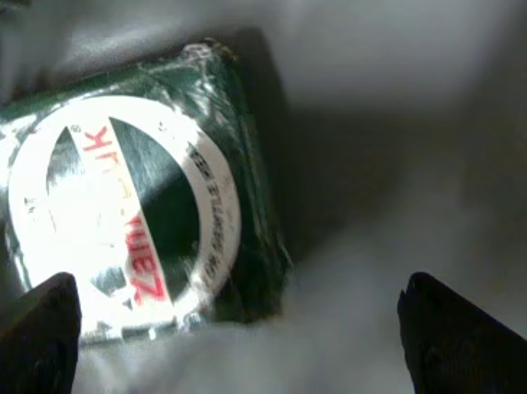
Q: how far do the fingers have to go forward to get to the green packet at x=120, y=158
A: 28mm
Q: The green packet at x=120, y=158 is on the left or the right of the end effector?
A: left
